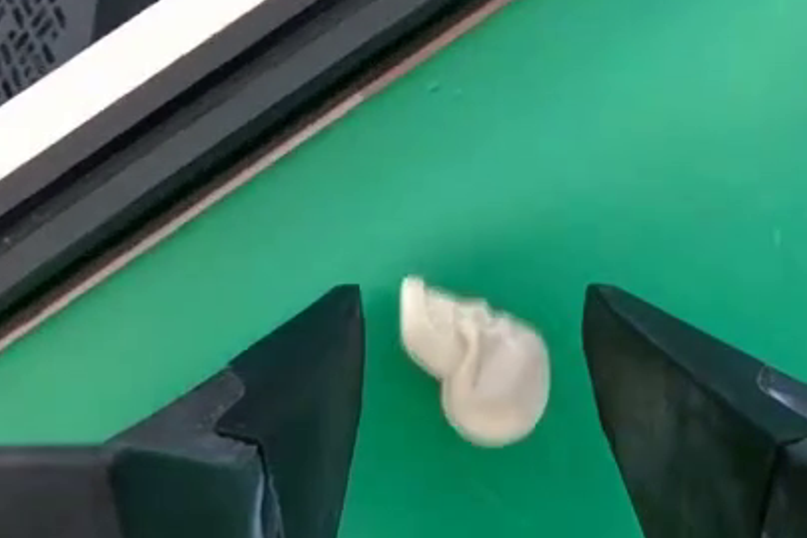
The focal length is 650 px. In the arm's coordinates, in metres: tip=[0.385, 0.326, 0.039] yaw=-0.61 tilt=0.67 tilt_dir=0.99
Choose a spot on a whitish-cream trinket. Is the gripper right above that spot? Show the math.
Whitish-cream trinket: pixel (472, 363)
Going straight down, the gripper lands at: (470, 325)
Offset right in the image ≈ 0.000 m
Offset up in the image ≈ -0.007 m
Image right, in the arm's axes = (cos(yaw), sin(yaw)) = (cos(-0.61), sin(-0.61)) = (0.820, -0.573)
Image up, in the arm's axes = (-sin(yaw), cos(yaw)) = (0.573, 0.820)
Move = offset right × image right + offset up × image up = 0.000 × (0.820, -0.573) + (-0.007) × (0.573, 0.820) = (-0.004, -0.006) m
Target = tip + move = (0.385, 0.326) + (-0.004, -0.006) = (0.381, 0.320) m
Length of the move = √((-0.004)² + (-0.006)²) = 0.007 m
Lined up (within 0.02 m)? 0.007 < 0.02, so yes
